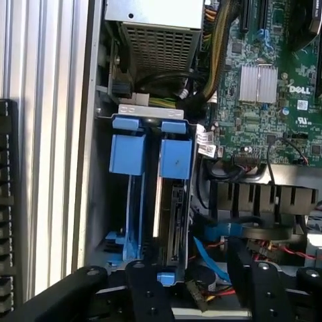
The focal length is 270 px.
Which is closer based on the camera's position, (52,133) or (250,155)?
(250,155)

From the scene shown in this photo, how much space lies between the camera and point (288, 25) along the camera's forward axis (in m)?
0.310

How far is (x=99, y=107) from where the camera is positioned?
0.186 m

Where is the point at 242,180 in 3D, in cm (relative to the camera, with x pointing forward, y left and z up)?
(32.5, -10.2, -2.4)

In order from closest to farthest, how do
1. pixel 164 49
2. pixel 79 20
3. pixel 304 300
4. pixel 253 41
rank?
pixel 304 300, pixel 164 49, pixel 253 41, pixel 79 20

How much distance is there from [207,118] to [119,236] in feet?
0.463

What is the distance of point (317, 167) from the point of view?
1.048 feet

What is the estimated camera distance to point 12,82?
0.342 metres

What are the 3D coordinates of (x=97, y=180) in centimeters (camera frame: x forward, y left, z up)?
(19.4, 4.6, -1.4)

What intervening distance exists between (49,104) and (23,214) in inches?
5.73

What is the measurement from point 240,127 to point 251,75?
0.202ft

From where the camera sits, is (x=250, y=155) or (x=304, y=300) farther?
(x=250, y=155)

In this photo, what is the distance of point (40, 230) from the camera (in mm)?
352

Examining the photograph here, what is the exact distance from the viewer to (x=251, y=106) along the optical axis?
1.039 ft

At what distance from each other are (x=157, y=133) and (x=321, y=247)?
0.189 metres

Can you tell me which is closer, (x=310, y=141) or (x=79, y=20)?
(x=310, y=141)

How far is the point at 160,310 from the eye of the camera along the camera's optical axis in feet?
0.242

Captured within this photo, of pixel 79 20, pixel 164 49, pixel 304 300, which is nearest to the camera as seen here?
pixel 304 300

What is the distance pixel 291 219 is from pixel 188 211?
0.117 meters

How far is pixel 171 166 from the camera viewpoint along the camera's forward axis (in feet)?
0.598

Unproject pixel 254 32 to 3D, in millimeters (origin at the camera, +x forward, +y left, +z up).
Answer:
(314, -113, 156)

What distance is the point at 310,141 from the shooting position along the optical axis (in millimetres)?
318

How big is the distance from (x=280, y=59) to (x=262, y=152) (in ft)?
0.378
